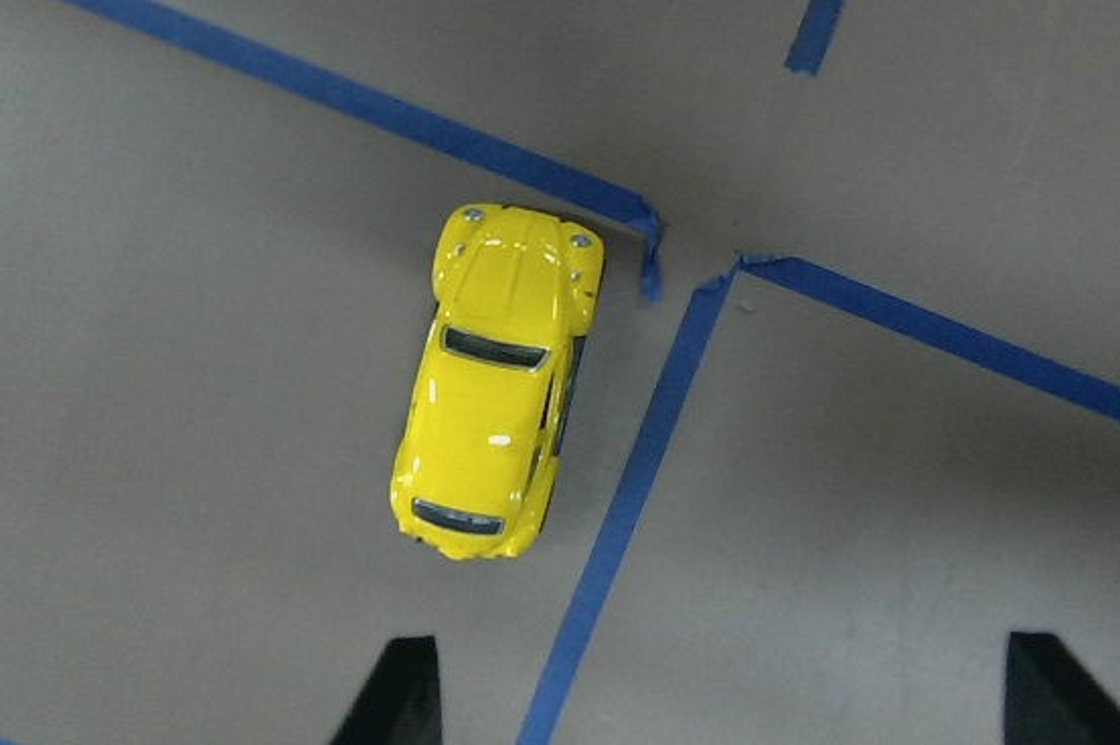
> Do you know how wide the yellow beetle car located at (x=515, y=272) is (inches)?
1.5in
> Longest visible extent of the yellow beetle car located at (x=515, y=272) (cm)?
8.7cm
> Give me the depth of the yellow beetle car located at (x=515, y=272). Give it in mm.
231mm
